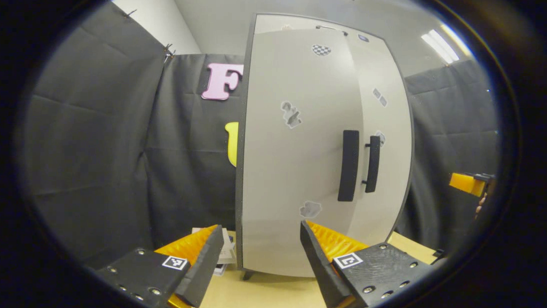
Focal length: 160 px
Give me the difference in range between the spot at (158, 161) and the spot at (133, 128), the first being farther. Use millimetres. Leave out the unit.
162

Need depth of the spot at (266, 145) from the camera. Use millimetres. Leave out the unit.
335

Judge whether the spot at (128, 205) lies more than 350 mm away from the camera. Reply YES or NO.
YES.

